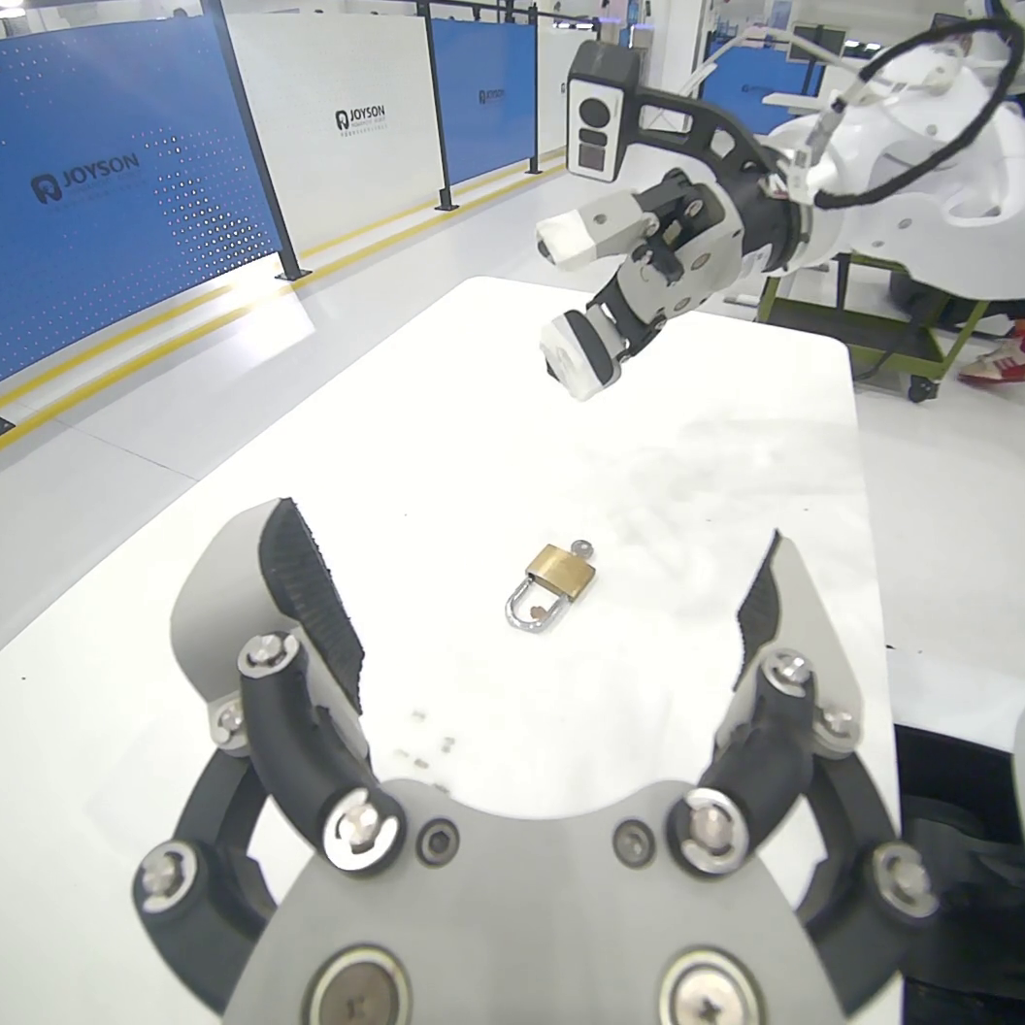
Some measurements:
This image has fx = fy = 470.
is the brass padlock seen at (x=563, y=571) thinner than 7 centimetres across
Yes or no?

Yes.

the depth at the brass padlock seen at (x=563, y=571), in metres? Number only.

0.357

